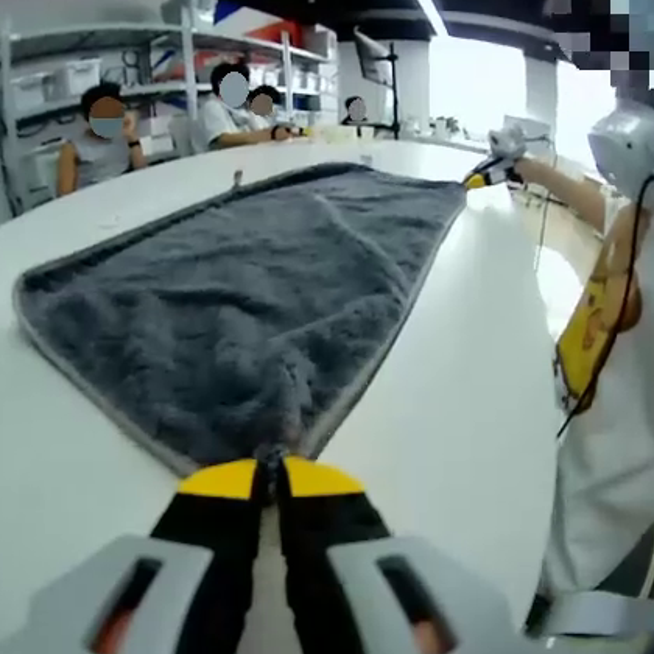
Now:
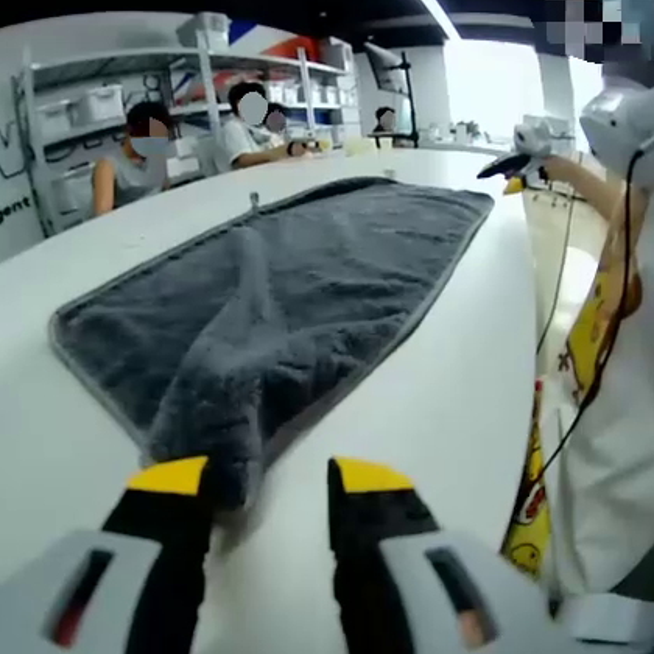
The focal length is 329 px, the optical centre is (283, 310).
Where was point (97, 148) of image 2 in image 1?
[70, 124]
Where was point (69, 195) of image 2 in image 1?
[39, 172]
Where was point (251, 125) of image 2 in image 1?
[231, 106]
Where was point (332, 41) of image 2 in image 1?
[317, 28]
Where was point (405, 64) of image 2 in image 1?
[392, 56]
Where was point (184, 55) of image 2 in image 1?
[166, 32]
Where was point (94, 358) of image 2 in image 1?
[65, 339]
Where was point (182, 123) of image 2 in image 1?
[159, 102]
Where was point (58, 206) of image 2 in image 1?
[27, 183]
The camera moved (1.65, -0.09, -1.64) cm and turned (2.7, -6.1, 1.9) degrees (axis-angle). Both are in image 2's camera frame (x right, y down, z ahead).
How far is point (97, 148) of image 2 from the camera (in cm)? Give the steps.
Same point in image 1: (70, 124)
Lens distortion: too large to triangulate
Depth by eye ≈ 239.0 cm
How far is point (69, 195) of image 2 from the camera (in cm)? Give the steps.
Same point in image 1: (39, 172)
Lens distortion: too large to triangulate
Depth by eye ≈ 183.7 cm
